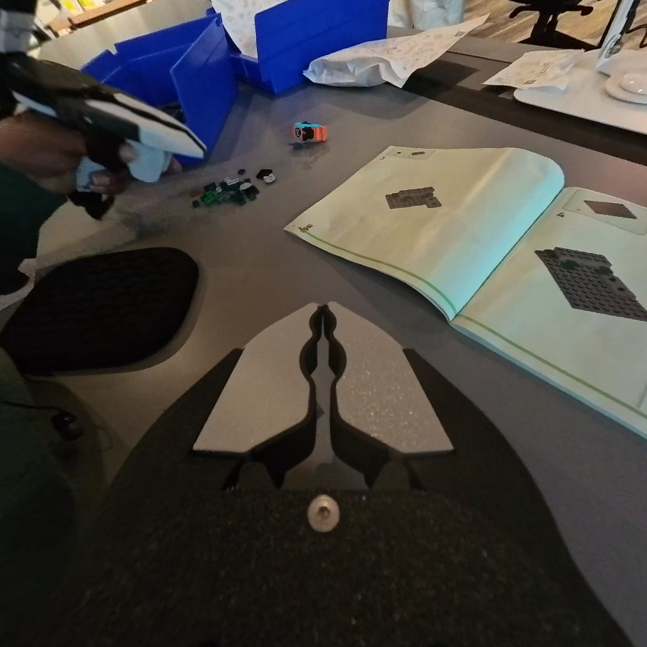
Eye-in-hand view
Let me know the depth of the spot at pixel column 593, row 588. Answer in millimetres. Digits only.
116
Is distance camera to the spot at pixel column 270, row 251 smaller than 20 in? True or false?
true
